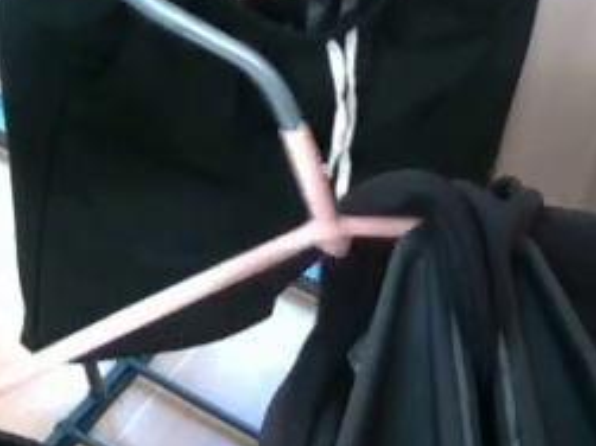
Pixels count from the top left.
(1) Along the viewing direction, how far away is the spot at (521, 67)?
Solution: ~72.2 cm
(2) Pick the nearer of the spot at (571, 96) and the spot at (24, 221).
Solution: The spot at (24, 221)
(3) Taking depth into account, what's the distance between the spot at (571, 96) and the spot at (134, 84)?
Solution: ~43.9 cm
(4) What depth does the camera see the spot at (193, 423) at?
Solution: ~134.6 cm
(5) How far away from the viewer does the spot at (188, 79) sit?
Solution: ~59.2 cm
(6) Quick one: depth of the spot at (134, 84)?
Solution: ~58.2 cm
